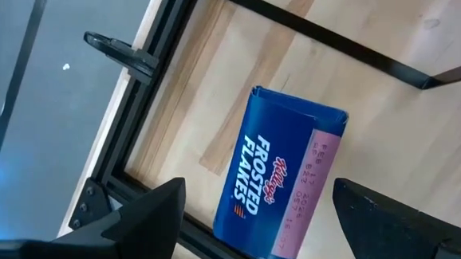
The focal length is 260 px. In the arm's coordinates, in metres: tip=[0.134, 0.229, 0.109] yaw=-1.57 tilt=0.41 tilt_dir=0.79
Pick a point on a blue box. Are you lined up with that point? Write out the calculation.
Blue box: at (281, 187)
Going straight down, the gripper lands at: (263, 190)
Gap right in the picture ≈ 0.008 m
Gap up in the picture ≈ 0.003 m
Picture right, in the arm's axes = (cos(yaw), sin(yaw)) = (cos(-1.57), sin(-1.57)) = (0.001, -1.000)
Picture up, in the arm's axes = (-sin(yaw), cos(yaw)) = (1.000, 0.001)
Move = gap right × picture right + gap up × picture up = 0.008 × (0.001, -1.000) + 0.003 × (1.000, 0.001) = (0.003, -0.008) m
New position = tip + move = (0.134, 0.229) + (0.003, -0.008) = (0.137, 0.221) m
Length of the move = √(0.003² + (-0.008)²) = 0.009 m
Lined up (within 0.02 m)? 0.009 < 0.02, so yes
